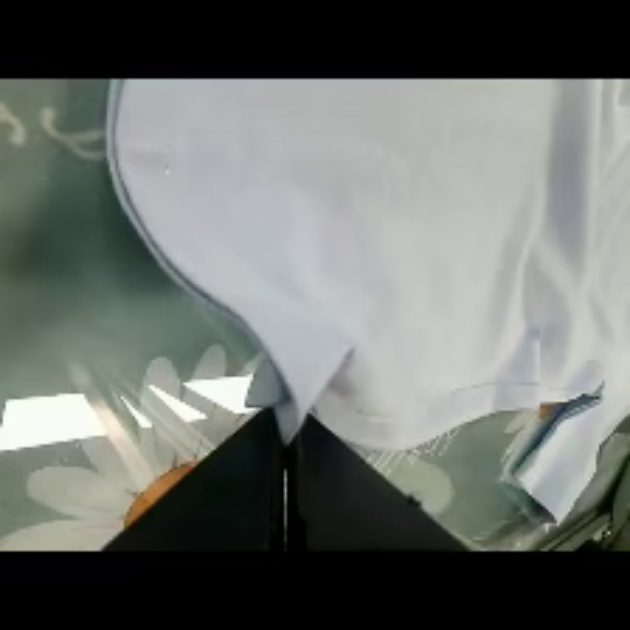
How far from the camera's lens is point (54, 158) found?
0.143 m

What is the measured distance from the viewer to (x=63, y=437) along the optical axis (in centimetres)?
17.9

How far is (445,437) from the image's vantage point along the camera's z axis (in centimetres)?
35.1

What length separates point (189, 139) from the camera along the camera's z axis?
0.164 meters

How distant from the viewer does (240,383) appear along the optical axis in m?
0.219

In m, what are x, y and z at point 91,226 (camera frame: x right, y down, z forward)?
(-0.047, -0.023, 0.156)

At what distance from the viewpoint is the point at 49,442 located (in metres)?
0.177

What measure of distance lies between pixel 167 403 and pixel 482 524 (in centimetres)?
32.6

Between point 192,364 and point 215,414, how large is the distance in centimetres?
2.5

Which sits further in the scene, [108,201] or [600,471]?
[600,471]

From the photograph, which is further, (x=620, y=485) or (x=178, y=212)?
(x=620, y=485)

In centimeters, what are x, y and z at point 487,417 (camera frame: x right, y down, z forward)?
(10.9, 5.2, 38.0)

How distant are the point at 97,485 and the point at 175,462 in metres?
0.027

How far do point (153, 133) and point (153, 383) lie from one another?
7.2 cm

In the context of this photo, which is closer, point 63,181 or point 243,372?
point 63,181

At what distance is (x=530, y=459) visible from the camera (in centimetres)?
46.1

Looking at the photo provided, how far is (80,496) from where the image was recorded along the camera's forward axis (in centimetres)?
19.3

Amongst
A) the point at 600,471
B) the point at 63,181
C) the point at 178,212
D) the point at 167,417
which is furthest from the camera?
the point at 600,471

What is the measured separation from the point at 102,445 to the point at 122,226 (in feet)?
0.215

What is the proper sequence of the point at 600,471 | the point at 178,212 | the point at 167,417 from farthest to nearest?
the point at 600,471 → the point at 167,417 → the point at 178,212

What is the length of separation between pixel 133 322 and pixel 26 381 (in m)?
0.030

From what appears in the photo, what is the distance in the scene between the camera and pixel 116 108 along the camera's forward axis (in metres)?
0.147

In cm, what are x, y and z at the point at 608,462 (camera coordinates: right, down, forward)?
(30.0, 13.0, 64.2)
